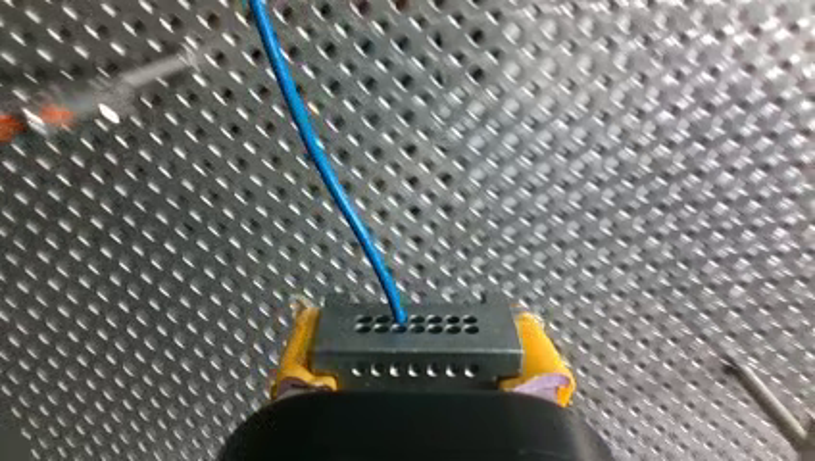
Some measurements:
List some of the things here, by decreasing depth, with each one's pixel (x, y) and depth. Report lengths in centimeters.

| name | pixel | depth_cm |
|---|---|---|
| grey metal rod | [762, 394] | 37.9 |
| orange screwdriver | [56, 110] | 16.9 |

